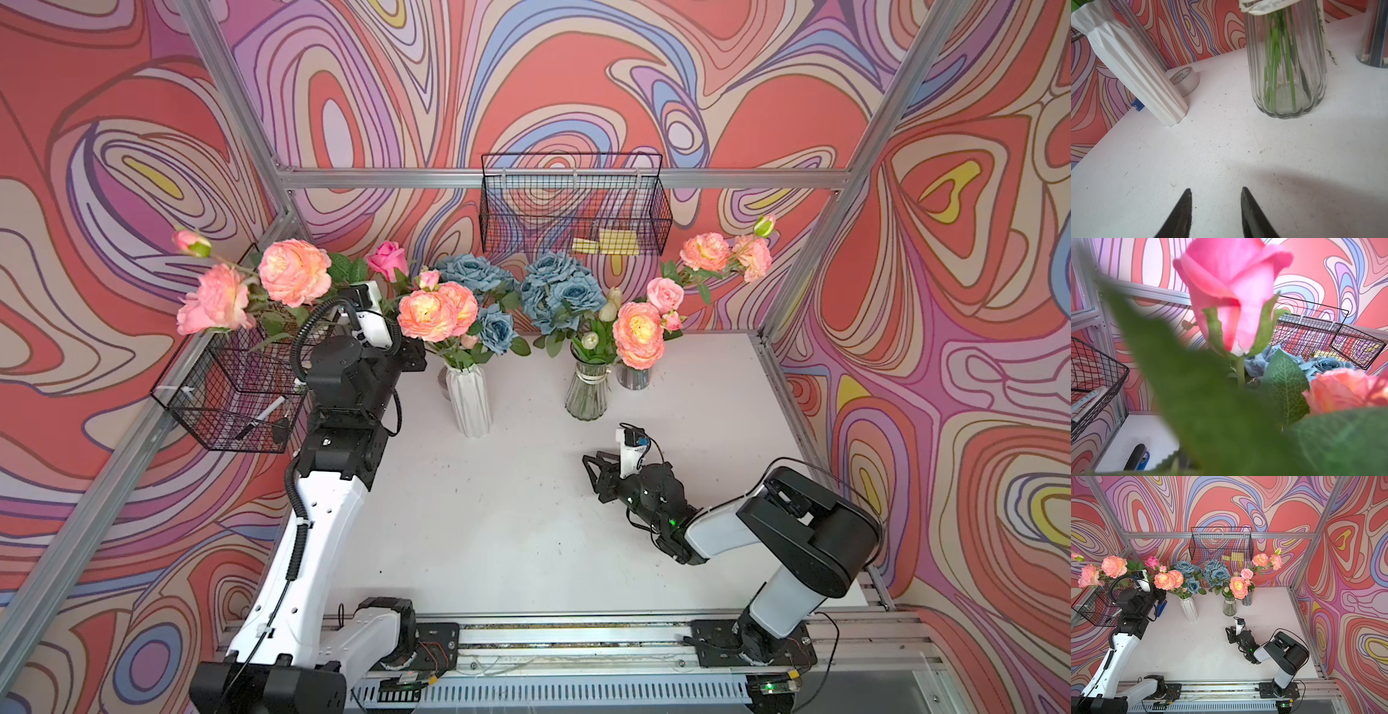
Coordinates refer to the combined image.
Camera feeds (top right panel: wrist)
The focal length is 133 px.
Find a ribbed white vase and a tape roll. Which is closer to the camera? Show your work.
Ribbed white vase: pixel (1132, 68), depth ≈ 25.8 cm
Tape roll: pixel (1187, 81), depth ≈ 40.5 cm
Compare the depths: 25.8 < 40.5
Closer: ribbed white vase
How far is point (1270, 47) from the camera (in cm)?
15.3
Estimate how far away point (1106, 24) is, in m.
0.224
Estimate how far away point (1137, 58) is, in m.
0.259
